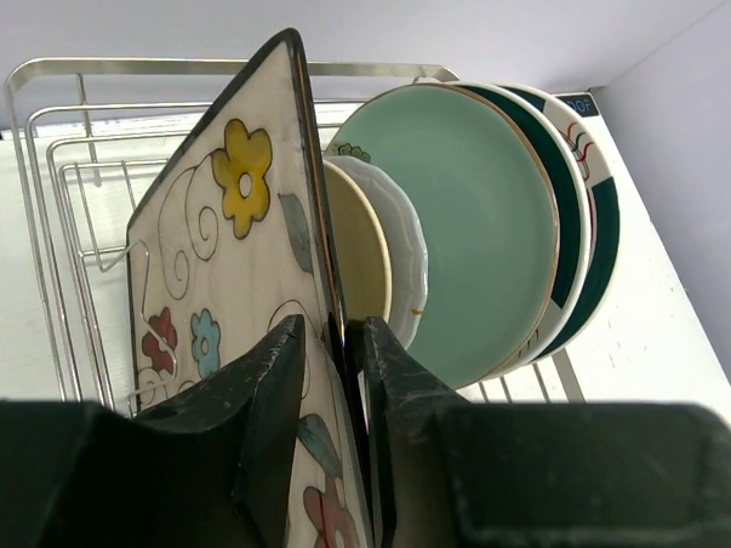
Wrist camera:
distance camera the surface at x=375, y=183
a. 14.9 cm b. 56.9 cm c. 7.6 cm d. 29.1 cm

d

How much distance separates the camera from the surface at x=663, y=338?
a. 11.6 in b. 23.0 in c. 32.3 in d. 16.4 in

b

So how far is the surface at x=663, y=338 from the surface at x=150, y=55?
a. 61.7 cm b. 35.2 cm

a

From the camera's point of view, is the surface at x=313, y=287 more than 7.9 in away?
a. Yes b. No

b

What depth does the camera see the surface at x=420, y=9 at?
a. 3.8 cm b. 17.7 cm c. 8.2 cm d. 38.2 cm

d

